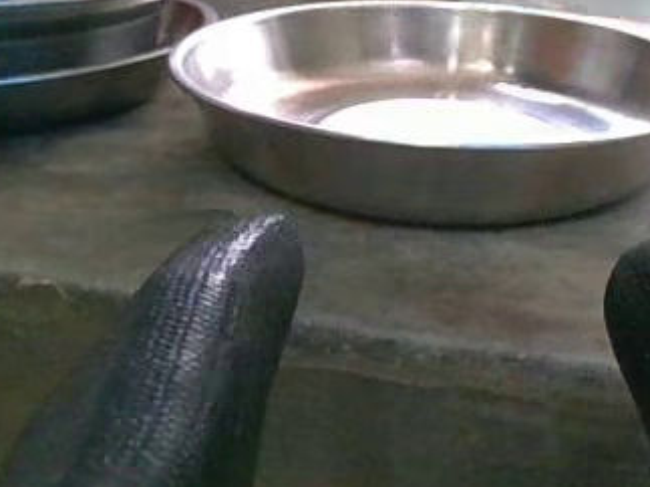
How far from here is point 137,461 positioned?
0.197 feet

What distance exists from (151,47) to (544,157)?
180mm

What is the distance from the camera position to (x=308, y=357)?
197 millimetres

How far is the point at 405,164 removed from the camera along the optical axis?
0.704ft

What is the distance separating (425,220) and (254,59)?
122 mm

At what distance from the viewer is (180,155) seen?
0.944 feet

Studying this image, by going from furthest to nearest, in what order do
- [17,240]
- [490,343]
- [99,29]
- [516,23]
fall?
[516,23] > [99,29] > [17,240] > [490,343]

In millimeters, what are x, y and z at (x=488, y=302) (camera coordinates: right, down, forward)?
(40, 14, 199)

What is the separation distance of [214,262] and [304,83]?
0.261 m

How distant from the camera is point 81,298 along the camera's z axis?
0.211m

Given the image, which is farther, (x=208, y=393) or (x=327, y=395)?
(x=327, y=395)

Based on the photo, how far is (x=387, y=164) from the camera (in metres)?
0.217

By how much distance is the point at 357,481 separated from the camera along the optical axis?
210 mm

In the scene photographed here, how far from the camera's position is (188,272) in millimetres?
80

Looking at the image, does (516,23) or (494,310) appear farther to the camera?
(516,23)

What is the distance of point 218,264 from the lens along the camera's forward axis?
0.082 meters

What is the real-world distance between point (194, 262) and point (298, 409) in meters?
0.128

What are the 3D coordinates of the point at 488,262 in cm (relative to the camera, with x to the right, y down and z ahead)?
(4.4, 0.5, 21.6)

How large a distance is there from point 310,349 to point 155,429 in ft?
0.440

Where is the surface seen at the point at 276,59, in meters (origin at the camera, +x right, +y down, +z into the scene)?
(-0.019, -0.075, 0.329)

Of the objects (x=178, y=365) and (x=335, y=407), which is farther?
(x=335, y=407)

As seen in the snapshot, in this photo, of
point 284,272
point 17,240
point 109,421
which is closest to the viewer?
point 109,421

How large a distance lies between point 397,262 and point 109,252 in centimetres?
7.7
